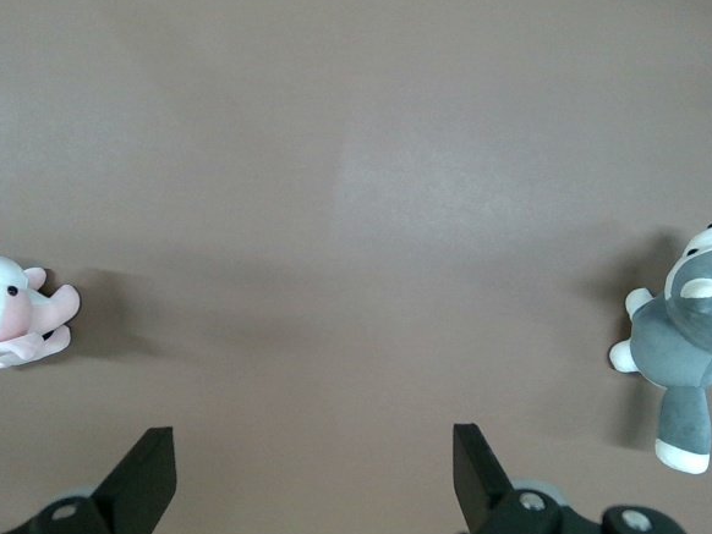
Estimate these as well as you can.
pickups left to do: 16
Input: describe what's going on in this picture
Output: a gripper is pointed at a plain, slightly shiny beige surface that's mostly empty. a soft toy is partly cut off at each side, a pale one on the left and a grey-and-white one on the right.
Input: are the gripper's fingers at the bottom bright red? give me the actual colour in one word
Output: black
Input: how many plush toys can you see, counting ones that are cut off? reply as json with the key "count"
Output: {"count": 2}
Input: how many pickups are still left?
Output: there are 16 pickups left to do.
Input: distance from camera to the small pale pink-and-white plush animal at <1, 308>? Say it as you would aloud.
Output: Forty-nine centimetres
